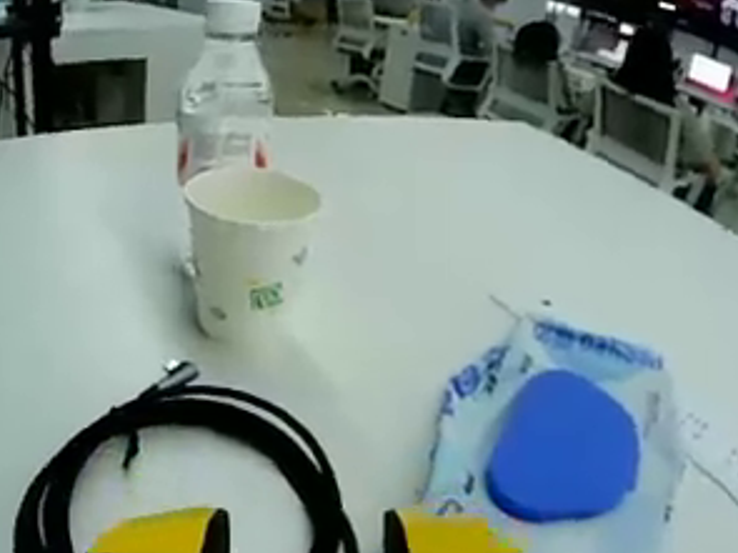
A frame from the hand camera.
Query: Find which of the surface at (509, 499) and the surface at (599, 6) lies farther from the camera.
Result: the surface at (599, 6)
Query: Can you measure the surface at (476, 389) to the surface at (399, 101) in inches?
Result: approx. 163.6 inches
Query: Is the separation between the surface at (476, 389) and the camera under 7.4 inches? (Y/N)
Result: N
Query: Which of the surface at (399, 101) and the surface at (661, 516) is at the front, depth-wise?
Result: the surface at (661, 516)
